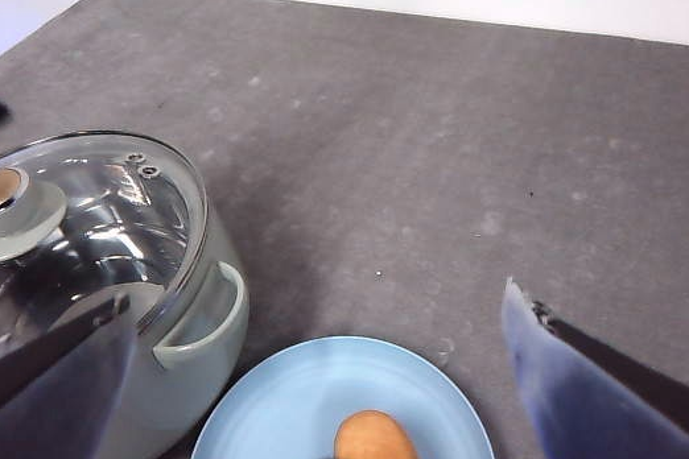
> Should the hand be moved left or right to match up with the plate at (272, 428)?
left
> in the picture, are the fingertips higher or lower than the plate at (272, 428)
higher
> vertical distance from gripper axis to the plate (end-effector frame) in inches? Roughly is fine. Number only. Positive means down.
9
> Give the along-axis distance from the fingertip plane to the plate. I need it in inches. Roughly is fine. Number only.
9
